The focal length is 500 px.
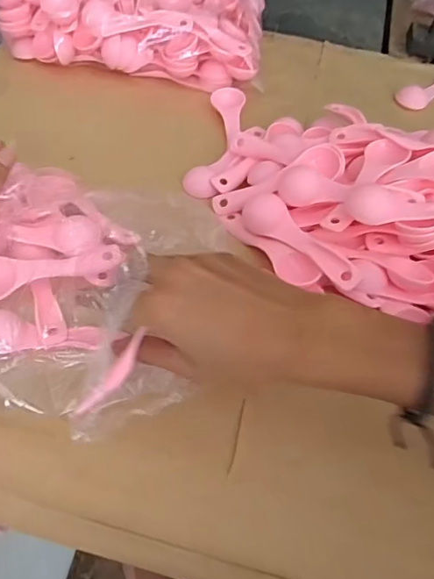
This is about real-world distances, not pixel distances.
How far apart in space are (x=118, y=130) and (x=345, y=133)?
0.876ft

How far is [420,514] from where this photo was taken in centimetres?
31.9

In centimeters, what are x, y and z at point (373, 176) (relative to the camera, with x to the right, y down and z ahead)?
(12.7, -9.2, 41.7)

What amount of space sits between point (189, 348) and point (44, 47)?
441 millimetres

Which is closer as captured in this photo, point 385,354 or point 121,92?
point 385,354

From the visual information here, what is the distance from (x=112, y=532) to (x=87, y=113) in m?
0.46

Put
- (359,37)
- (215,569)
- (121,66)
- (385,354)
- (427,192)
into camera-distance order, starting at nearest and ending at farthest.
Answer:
(385,354) < (215,569) < (427,192) < (121,66) < (359,37)

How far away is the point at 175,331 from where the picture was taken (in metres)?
0.29

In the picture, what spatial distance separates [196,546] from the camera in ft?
0.99

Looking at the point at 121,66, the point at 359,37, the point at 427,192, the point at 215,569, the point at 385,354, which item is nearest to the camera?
the point at 385,354

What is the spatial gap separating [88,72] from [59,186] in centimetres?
20.4

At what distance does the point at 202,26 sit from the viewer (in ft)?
1.75

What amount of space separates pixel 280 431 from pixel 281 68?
452mm

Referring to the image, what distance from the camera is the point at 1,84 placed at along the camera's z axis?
0.56 metres

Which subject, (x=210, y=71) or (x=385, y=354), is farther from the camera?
(x=210, y=71)

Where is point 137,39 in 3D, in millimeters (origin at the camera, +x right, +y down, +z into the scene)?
(-85, -266, 540)

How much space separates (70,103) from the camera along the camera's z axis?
577 millimetres

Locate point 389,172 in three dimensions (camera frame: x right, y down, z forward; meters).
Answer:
(0.141, -0.096, 0.419)

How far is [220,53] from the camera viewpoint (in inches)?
21.08

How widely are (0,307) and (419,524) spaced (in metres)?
0.33

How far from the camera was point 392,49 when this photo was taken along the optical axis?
0.67 m

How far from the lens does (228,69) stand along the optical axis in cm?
54.5
